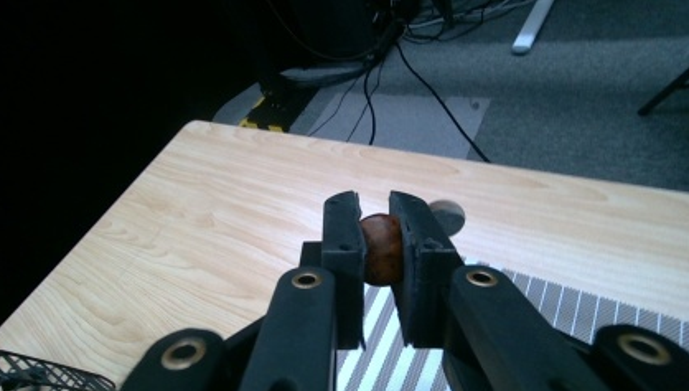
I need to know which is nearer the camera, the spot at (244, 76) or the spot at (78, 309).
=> spot at (78, 309)
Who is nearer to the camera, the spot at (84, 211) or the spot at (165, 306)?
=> spot at (165, 306)
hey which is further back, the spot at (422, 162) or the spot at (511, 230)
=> spot at (422, 162)
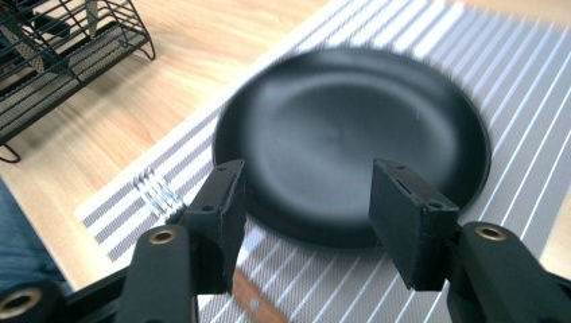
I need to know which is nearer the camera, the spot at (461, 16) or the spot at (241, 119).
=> spot at (241, 119)
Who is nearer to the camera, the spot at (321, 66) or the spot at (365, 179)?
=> spot at (365, 179)
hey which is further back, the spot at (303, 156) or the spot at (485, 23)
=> spot at (485, 23)
